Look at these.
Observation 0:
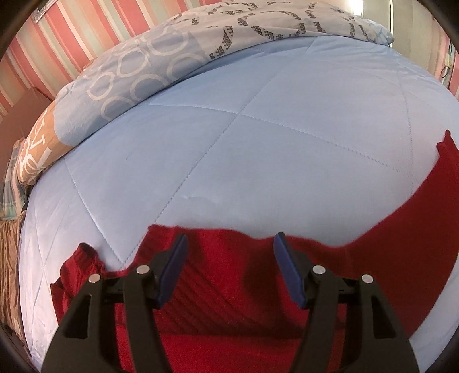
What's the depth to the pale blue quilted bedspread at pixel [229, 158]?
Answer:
About 7.6 in.
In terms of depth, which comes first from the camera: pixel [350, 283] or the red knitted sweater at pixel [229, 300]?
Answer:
Pixel [350, 283].
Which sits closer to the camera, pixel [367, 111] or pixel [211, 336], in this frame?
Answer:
Pixel [211, 336].
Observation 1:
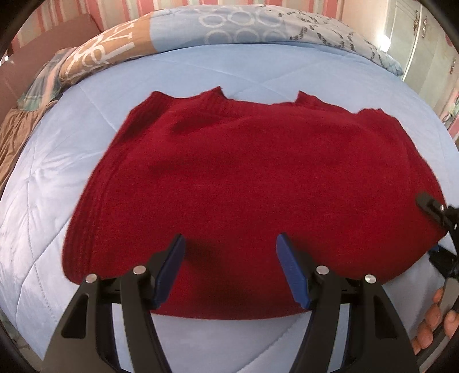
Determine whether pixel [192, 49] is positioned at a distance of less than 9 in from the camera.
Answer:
No.
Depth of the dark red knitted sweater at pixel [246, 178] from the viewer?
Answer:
About 5.7 in.
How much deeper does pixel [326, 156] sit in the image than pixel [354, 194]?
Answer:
About 0.8 in.
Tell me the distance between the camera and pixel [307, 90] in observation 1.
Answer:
About 10.8 in.
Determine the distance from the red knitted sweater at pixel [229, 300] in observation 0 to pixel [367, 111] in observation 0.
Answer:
About 11.2 in.
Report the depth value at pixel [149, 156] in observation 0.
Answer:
About 9.2 in.
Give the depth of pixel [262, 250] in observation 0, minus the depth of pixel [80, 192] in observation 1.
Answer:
-1.8 in.
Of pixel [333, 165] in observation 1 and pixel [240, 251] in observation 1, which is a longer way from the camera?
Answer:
Pixel [333, 165] in observation 1.
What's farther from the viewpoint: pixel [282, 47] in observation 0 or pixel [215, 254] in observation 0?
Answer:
Pixel [282, 47] in observation 0.
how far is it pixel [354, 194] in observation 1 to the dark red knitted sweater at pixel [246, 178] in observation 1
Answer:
About 4.1 in.
